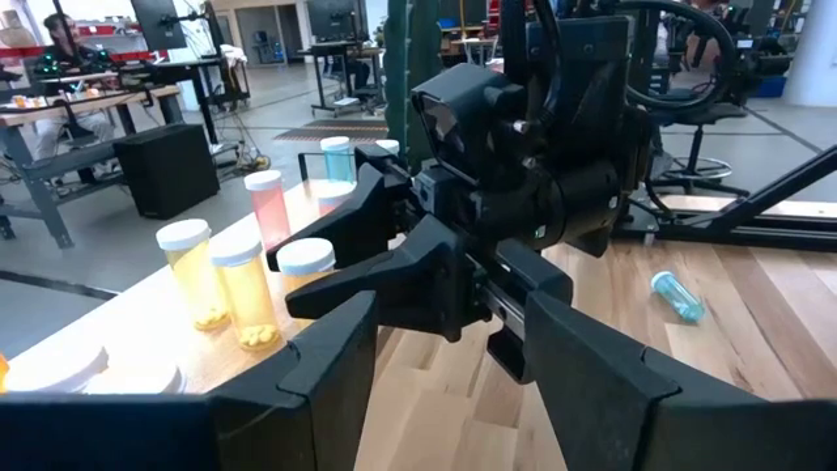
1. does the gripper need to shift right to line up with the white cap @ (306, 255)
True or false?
False
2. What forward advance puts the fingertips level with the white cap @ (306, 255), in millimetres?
About 85 mm along the axis.
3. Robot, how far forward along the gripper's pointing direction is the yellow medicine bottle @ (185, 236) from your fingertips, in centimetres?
Approximately 11.7 cm.
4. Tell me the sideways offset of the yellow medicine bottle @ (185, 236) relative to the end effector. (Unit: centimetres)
Probably 13.8 cm left.
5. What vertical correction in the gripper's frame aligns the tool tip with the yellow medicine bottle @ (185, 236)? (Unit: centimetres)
Move 2.1 cm down.
